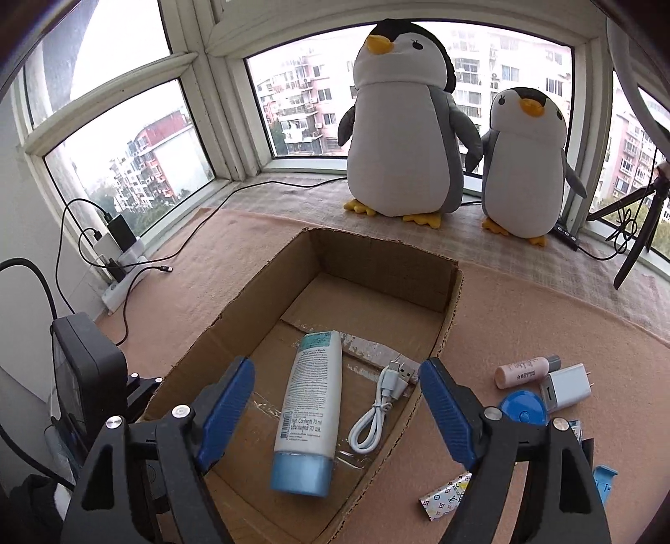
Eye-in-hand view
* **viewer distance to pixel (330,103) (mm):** 421
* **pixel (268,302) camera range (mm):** 254
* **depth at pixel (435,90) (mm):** 229
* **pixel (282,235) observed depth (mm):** 380
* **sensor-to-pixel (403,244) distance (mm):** 221
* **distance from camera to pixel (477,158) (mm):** 280
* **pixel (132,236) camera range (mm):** 376
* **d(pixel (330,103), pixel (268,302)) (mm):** 426
